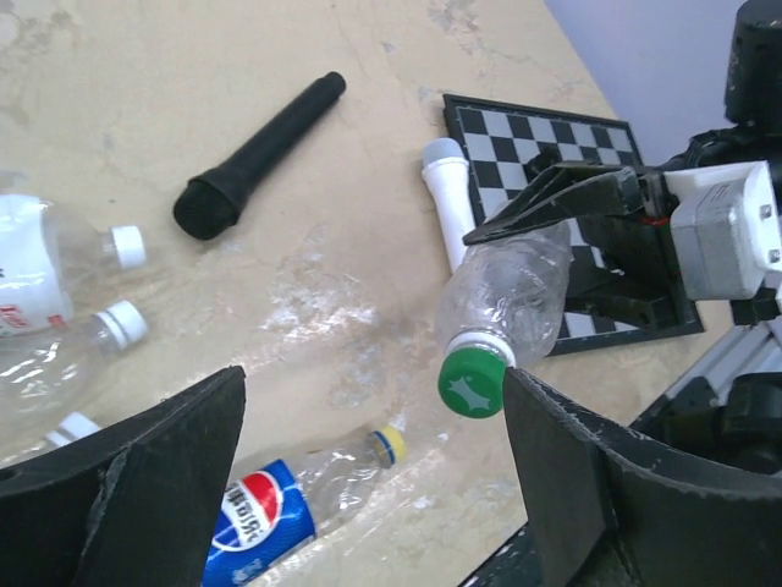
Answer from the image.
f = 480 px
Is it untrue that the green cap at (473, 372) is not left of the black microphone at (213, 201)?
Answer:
no
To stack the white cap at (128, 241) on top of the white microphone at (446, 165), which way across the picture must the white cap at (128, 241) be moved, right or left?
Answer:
right
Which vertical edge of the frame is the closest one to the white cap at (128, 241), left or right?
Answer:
left
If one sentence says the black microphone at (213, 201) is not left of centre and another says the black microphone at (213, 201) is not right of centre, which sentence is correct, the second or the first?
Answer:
the second
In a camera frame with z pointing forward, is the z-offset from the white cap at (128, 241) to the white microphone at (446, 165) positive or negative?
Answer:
positive
